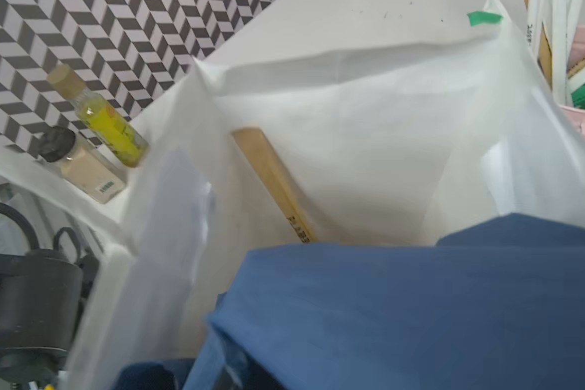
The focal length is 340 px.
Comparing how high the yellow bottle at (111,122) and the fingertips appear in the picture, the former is higher.
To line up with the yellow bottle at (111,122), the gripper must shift left.
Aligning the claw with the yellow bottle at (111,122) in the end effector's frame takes 19.2 cm to the left and 5.0 cm down.
